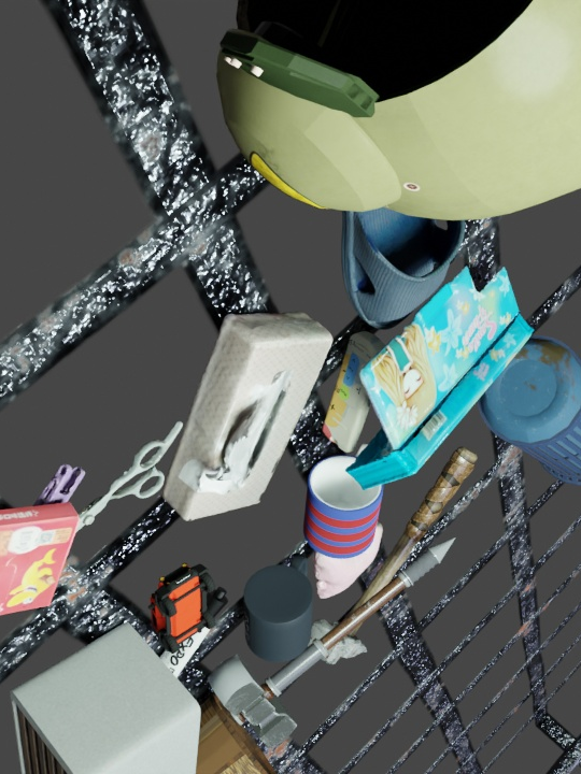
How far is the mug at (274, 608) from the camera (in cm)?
104.9
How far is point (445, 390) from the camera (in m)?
0.896
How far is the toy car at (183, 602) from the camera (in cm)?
90.3
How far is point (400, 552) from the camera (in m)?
1.206
